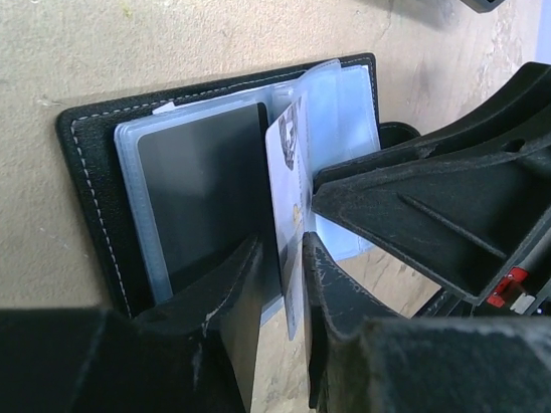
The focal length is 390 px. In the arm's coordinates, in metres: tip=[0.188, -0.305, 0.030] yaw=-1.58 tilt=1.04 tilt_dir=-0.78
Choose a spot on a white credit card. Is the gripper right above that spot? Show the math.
White credit card: at (287, 136)
Spot straight below the gripper: (283, 240)
Offset right in the image ≈ 0.005 m
Offset up in the image ≈ 0.040 m
Image right, in the arm's axes = (cos(yaw), sin(yaw)) = (cos(-1.58), sin(-1.58)) = (-0.009, -1.000)
Image up, in the arm's axes = (-sin(yaw), cos(yaw)) = (1.000, -0.009)
Move = offset right × image right + offset up × image up = 0.005 × (-0.009, -1.000) + 0.040 × (1.000, -0.009) = (0.040, -0.005) m
Goal = tip + move = (0.188, -0.305) + (0.040, -0.005) = (0.228, -0.310) m
Length of the move = √(0.040² + (-0.005)²) = 0.040 m
Lined up (within 0.02 m)? 0.040 ≥ 0.02, so no
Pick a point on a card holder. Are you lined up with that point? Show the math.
Card holder: at (85, 127)
Spot straight below the gripper: (283, 240)
Offset right in the image ≈ -0.062 m
Offset up in the image ≈ 0.044 m
Image right, in the arm's axes = (cos(yaw), sin(yaw)) = (cos(-1.58), sin(-1.58)) = (-0.009, -1.000)
Image up, in the arm's axes = (-sin(yaw), cos(yaw)) = (1.000, -0.009)
Move = offset right × image right + offset up × image up = -0.062 × (-0.009, -1.000) + 0.044 × (1.000, -0.009) = (0.045, 0.062) m
Goal = tip + move = (0.188, -0.305) + (0.045, 0.062) = (0.233, -0.243) m
Length of the move = √(0.045² + 0.062²) = 0.077 m
Lined up (within 0.02 m)? 0.077 ≥ 0.02, so no
